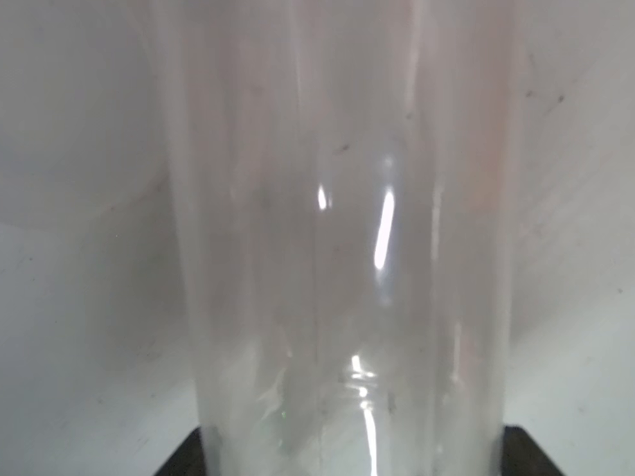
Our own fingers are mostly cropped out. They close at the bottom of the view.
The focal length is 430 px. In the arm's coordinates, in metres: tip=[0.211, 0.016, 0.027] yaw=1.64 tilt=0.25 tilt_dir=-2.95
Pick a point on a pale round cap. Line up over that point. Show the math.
Pale round cap: at (16, 89)
Where the gripper would land: (360, 389)
Gap right in the image ≈ -0.080 m
Gap up in the image ≈ 0.072 m
Image right, in the arm's axes = (cos(yaw), sin(yaw)) = (cos(1.64), sin(1.64)) = (-0.069, 0.998)
Image up, in the arm's axes = (-sin(yaw), cos(yaw)) = (-0.998, -0.069)
Move = gap right · image right + gap up · image up = -0.080 · (-0.069, 0.998) + 0.072 · (-0.998, -0.069) = (-0.066, -0.085) m
New position = tip + move = (0.211, 0.016) + (-0.066, -0.085) = (0.145, -0.069) m
Length of the move = √((-0.066)² + (-0.085)²) = 0.108 m
Lined up to begin with (within 0.02 m)? 0.108 ≥ 0.02, so no
